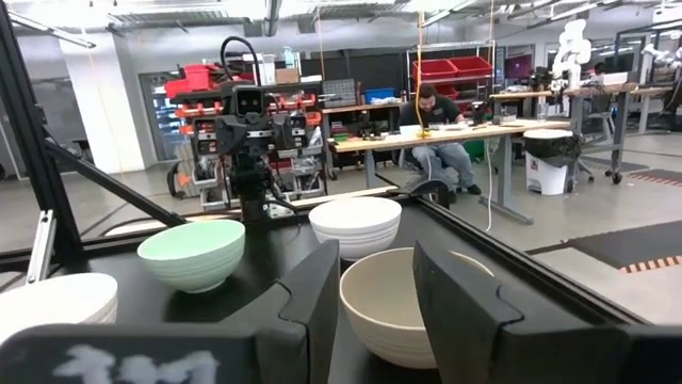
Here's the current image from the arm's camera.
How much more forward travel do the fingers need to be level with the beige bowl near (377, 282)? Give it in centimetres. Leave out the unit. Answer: 23.9
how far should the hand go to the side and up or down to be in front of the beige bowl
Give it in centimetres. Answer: right by 2.9 and down by 17.7
